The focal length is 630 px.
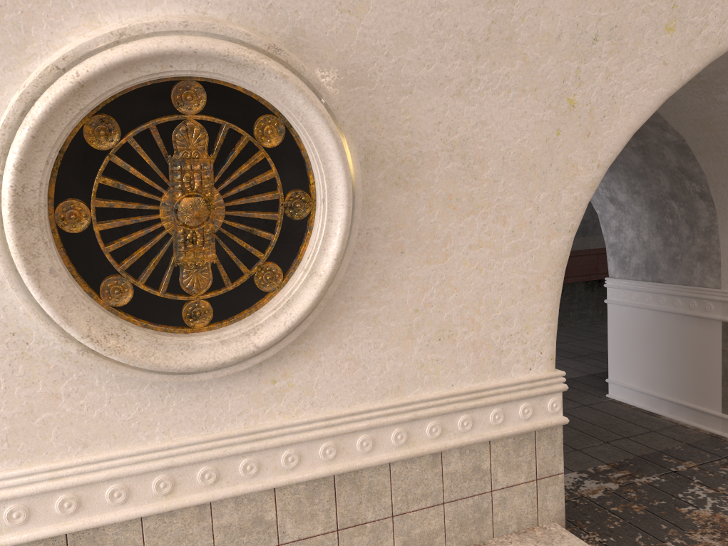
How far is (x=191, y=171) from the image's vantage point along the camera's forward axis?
210 centimetres

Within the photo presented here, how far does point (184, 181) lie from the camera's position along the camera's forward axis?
6.87ft

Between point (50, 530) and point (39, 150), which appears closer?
point (39, 150)

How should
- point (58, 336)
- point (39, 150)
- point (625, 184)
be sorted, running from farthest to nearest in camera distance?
point (625, 184)
point (58, 336)
point (39, 150)

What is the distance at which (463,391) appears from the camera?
9.13 feet

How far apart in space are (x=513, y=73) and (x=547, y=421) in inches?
62.8

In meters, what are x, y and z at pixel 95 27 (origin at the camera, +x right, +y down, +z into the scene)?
(-0.77, -0.70, 1.81)

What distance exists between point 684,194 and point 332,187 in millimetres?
4150

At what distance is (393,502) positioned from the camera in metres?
2.71

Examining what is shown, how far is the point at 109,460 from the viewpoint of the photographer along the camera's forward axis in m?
2.26

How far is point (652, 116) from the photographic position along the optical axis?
489cm

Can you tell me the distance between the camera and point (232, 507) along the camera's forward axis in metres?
2.44

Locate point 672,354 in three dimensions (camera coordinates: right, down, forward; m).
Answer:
(2.78, 0.74, 5.70)

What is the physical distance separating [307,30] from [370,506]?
1.89 metres

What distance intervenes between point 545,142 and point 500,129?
0.24 meters

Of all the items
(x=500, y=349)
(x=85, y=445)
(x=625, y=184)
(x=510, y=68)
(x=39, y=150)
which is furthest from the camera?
(x=625, y=184)

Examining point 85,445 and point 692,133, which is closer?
point 85,445

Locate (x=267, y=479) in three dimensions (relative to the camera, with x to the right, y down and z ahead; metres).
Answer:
(-0.38, 0.81, 2.48)

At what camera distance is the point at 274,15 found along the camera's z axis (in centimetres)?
197

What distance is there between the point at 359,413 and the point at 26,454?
122cm

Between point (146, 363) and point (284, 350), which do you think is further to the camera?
point (284, 350)

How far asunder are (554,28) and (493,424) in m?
1.68

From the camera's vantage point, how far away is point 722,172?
4890 millimetres
